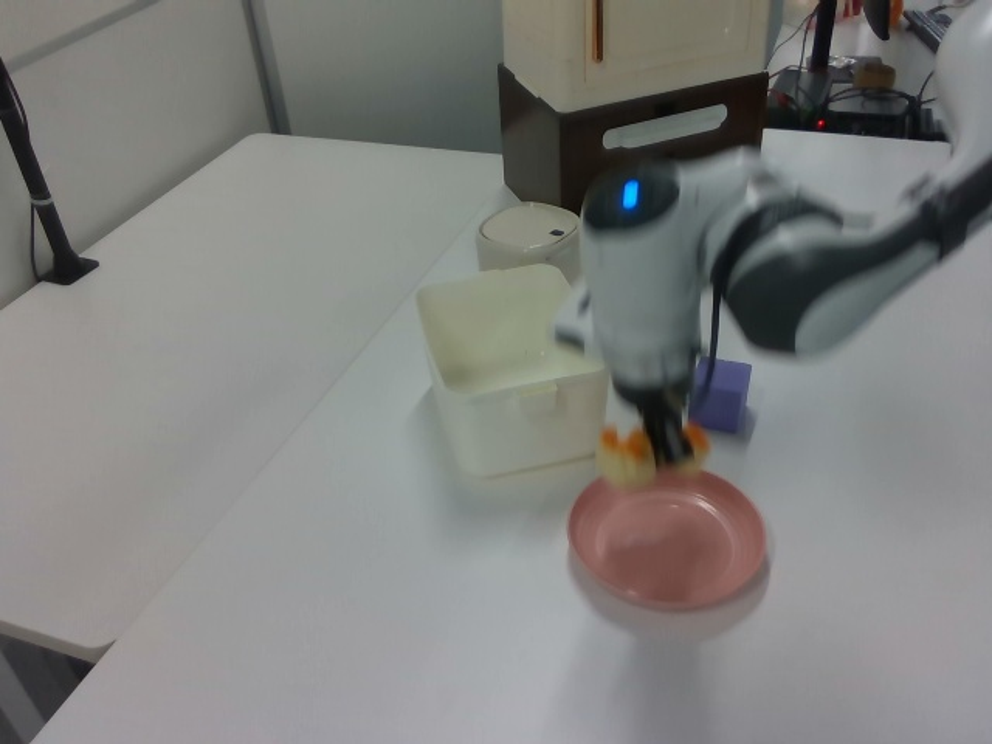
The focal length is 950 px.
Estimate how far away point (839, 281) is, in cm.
62.7
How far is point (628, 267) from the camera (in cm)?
66.8
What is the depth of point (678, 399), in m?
0.810
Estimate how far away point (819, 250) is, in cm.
63.3
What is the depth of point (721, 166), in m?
0.689
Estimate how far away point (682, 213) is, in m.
0.654
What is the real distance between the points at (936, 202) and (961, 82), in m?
0.103
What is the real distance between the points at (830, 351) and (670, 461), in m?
0.210
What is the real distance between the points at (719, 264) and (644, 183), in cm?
8.3
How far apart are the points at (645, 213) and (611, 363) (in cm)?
16.2
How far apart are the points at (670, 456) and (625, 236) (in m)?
0.256
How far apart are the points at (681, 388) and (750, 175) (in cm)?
19.6
